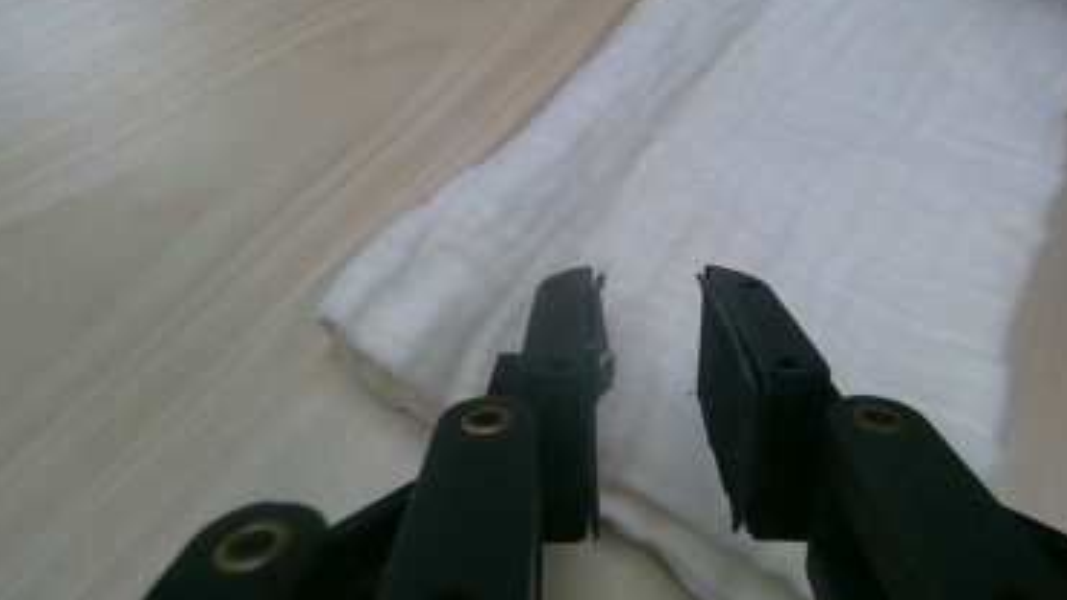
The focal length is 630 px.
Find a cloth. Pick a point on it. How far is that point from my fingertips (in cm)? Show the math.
Where the fingertips would meet: pixel (642, 321), depth ≈ 11.4 cm
Cloth: pixel (782, 162), depth ≈ 18.2 cm
Ahead = object depth - fingertip depth = 18.2 - 11.4 = 6.8 cm
Right of the fingertips ≈ 4.7 cm
Down from the fingertips ≈ -4.2 cm
Total distance = √(ahead² + right² + down²) = √(6.8² + 4.7² + (-4.2)²) = 9.3 cm
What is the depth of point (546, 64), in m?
0.188
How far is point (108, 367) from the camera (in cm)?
12.0
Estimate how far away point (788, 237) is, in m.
0.167
